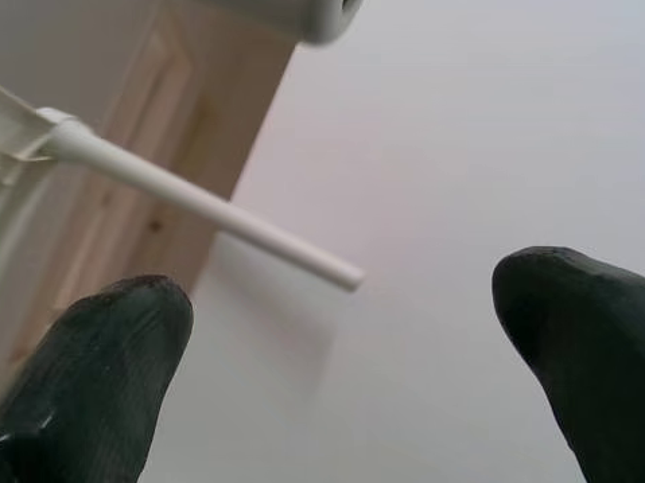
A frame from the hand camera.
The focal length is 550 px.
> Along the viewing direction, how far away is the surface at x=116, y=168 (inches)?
About 23.3 inches from the camera.
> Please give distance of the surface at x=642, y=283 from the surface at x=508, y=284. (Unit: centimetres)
2.5 centimetres
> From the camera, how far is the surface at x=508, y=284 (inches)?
About 3.9 inches from the camera.
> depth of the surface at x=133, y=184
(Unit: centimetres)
Looks like 59.2 centimetres.
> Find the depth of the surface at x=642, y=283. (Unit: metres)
It's 0.077 metres away.
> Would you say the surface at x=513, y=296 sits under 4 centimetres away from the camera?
no
